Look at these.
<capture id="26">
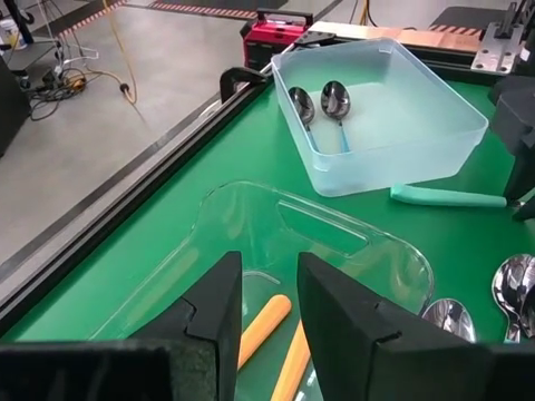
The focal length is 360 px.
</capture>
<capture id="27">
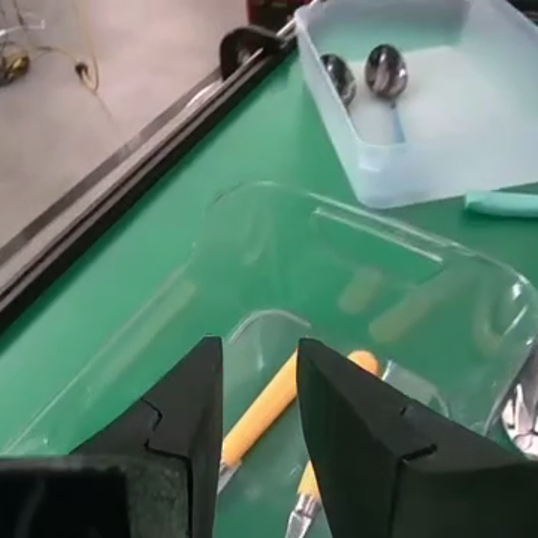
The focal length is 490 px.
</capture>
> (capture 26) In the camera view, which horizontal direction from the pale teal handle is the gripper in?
Left
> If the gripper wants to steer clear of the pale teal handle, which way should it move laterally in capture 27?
Left
